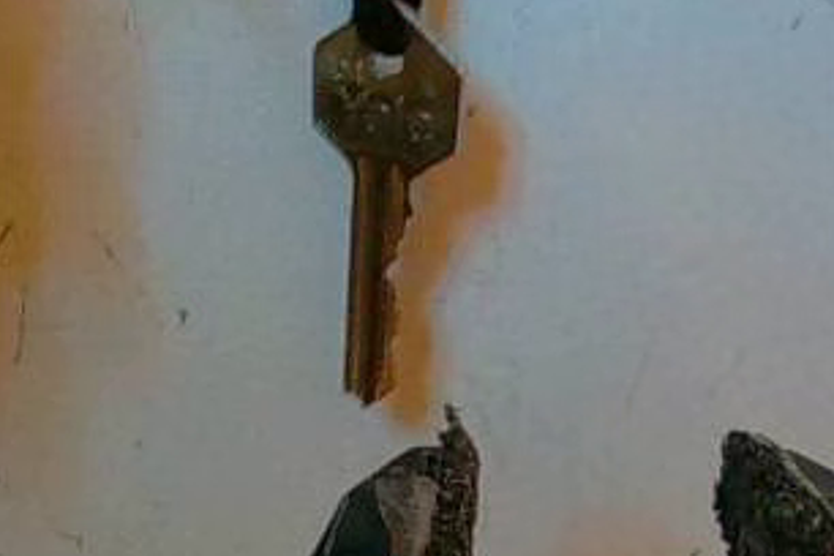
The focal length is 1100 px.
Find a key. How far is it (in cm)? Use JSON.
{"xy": [385, 110], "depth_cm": 14.2}
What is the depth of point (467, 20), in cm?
13.8
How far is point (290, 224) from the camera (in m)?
0.153
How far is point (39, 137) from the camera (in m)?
0.156
